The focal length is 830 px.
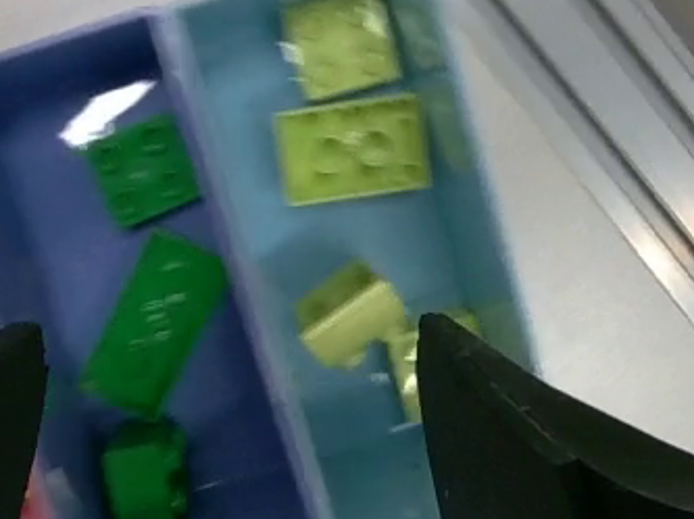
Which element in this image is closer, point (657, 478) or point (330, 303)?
point (657, 478)

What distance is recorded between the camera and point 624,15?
0.326 m

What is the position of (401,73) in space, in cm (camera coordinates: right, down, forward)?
(1.8, -6.4, 28.5)

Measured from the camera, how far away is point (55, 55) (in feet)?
0.757

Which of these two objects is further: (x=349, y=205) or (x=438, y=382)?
(x=349, y=205)

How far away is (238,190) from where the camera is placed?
29.4 cm

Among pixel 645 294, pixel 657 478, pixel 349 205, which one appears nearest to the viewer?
pixel 657 478

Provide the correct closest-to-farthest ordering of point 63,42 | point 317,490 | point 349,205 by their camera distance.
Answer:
point 63,42, point 317,490, point 349,205

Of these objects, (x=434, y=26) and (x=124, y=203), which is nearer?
(x=434, y=26)

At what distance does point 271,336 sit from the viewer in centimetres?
23.5

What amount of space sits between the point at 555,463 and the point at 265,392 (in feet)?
0.749

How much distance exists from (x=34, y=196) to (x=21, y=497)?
177 mm

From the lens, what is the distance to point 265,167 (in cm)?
29.5

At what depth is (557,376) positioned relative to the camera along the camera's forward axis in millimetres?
324

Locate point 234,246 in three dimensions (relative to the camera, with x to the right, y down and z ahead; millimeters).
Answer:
(-32, -4, 229)

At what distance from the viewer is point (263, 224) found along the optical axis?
0.297 m

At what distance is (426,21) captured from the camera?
0.240 metres

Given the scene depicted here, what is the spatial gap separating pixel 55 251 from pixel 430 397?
19.0 cm

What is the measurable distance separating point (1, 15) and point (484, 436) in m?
0.247

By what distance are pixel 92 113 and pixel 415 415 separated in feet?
0.518

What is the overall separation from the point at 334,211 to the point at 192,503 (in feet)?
0.384

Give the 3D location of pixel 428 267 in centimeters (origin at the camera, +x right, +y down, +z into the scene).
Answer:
(2.9, 0.3, 30.7)

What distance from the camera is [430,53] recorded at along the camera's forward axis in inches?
9.74
